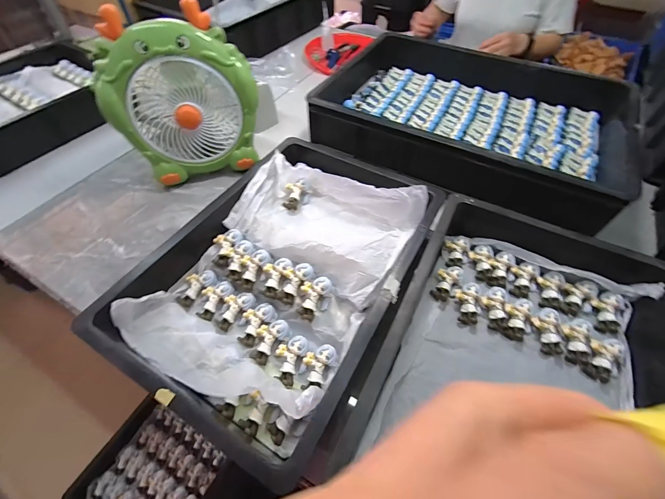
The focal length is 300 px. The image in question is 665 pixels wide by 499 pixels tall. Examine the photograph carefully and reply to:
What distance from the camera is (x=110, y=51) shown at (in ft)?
1.51

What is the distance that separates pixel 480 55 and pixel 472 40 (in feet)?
1.53

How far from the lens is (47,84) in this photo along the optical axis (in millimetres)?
812

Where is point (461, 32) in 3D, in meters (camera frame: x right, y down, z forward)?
(0.471, -0.790, 1.107)

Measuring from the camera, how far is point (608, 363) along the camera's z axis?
1.259 ft

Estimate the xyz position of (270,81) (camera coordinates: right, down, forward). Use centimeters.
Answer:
(-18.2, -48.7, 88.3)

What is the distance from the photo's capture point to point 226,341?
40.3 centimetres

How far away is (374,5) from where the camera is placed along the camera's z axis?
2.18 m

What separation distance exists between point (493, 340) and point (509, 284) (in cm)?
10.8

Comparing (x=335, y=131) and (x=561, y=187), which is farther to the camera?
(x=335, y=131)

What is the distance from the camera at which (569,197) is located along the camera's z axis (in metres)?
0.47

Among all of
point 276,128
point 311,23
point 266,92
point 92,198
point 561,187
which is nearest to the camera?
point 561,187

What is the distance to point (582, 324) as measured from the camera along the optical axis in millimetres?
416

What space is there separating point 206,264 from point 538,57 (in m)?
1.14

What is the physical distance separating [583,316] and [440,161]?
0.34 m

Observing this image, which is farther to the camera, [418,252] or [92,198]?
[92,198]

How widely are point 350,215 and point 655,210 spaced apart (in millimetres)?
589

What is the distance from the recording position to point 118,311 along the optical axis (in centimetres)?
36.2

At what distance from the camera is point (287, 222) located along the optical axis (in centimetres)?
48.2

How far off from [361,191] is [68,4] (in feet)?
4.51

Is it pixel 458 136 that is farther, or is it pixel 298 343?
pixel 458 136

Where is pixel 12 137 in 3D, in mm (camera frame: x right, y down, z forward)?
(-705, -247, 668)

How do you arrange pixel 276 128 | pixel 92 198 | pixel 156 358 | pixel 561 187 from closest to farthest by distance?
pixel 156 358 → pixel 561 187 → pixel 92 198 → pixel 276 128
